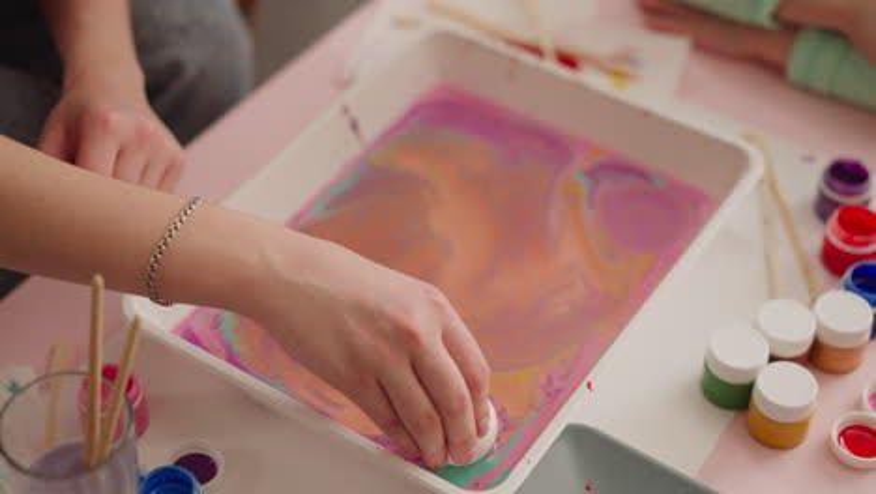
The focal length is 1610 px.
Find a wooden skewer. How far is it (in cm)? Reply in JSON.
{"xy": [94, 373], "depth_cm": 70.5}
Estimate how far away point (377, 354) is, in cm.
76.2
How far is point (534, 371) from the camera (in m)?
0.89
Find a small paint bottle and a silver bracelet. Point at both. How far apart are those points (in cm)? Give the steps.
Small paint bottle: at (783, 405), depth ≈ 82.2 cm
Silver bracelet: at (163, 249), depth ≈ 79.0 cm
Difference in the image plane ≈ 32.2 cm
Depth difference = 82.2 - 79.0 = 3.2 cm
Total distance = √(difference in the image plane² + depth difference²) = √(32.2² + 3.2²) = 32.4 cm
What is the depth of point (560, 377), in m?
0.89
